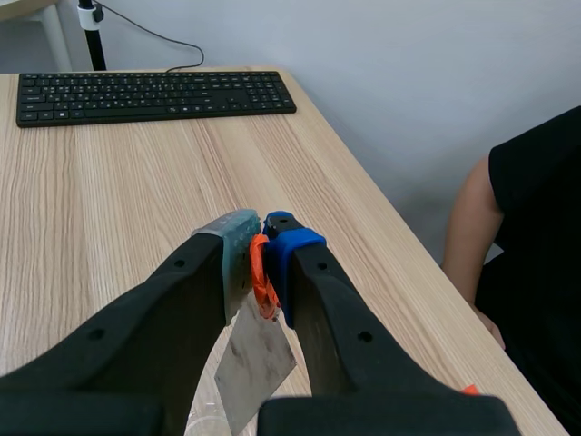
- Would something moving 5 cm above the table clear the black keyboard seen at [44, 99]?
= Yep.
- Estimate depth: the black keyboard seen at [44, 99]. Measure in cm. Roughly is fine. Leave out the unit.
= 50
